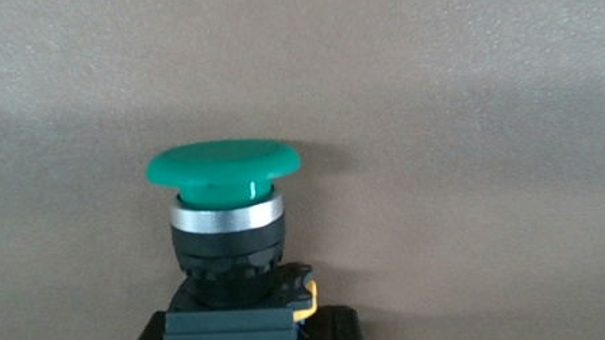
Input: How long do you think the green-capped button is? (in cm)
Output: 3.7 cm.
